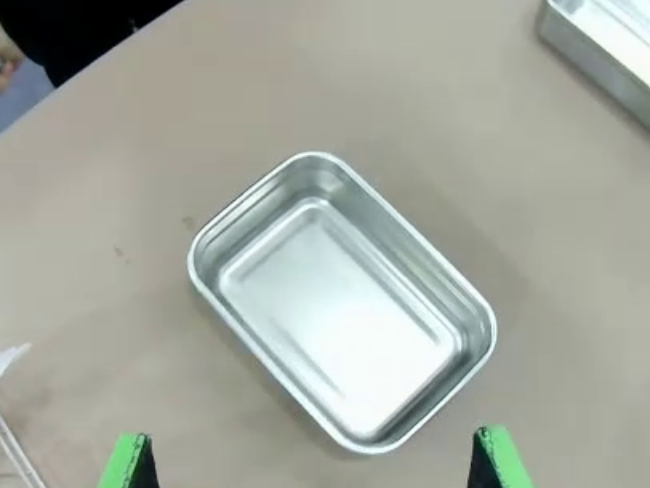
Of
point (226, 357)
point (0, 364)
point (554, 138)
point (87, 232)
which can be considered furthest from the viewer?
point (554, 138)

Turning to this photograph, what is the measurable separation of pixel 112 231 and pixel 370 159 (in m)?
0.207

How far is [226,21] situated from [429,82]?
0.618 ft

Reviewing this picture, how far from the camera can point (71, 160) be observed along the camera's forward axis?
44.6 centimetres

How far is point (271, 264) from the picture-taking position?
1.366 feet

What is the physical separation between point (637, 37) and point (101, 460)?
0.610m

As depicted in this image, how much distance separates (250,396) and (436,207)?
19.5 cm

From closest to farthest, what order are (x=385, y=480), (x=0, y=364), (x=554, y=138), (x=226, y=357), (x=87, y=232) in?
(x=0, y=364), (x=385, y=480), (x=226, y=357), (x=87, y=232), (x=554, y=138)

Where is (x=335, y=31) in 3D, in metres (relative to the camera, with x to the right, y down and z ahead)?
(0.010, -0.188, 0.490)

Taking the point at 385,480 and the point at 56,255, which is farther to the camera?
the point at 56,255

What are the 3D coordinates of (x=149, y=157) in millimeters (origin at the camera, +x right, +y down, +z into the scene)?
(-139, -70, 447)

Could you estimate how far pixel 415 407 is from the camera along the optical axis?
379mm

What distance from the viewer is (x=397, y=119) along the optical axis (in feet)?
1.511

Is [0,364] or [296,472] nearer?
[0,364]

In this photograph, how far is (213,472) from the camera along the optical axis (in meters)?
0.368

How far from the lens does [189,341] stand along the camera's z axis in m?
0.398

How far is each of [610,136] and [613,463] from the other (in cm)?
27.2

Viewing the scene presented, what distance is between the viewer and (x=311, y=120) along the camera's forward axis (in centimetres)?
45.8

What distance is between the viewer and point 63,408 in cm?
37.9

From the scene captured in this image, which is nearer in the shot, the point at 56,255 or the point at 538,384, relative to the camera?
the point at 538,384

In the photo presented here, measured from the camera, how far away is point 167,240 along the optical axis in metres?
0.423

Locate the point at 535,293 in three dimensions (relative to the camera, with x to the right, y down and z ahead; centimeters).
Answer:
(15.8, 3.6, 41.4)

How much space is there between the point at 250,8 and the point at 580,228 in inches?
13.48
